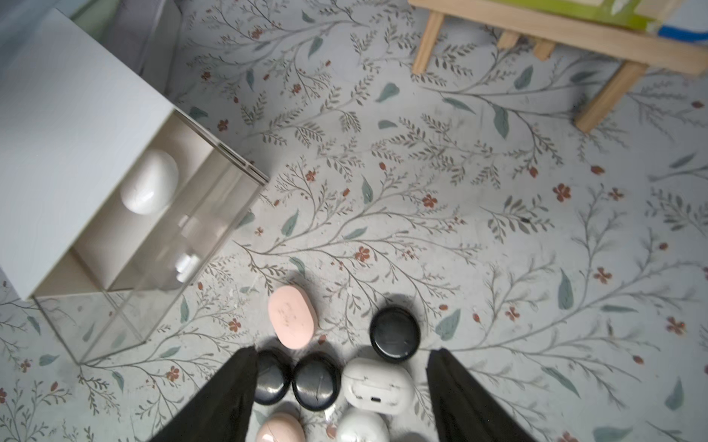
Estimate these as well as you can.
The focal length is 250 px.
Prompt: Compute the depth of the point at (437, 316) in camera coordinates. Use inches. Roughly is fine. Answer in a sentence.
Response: Measured from the camera, the point at (437, 316) is 10 in away.

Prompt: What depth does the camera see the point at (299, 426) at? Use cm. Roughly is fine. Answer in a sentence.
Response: The z-distance from the camera to the point at (299, 426) is 25 cm.

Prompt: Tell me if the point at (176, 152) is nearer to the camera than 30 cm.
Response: Yes.

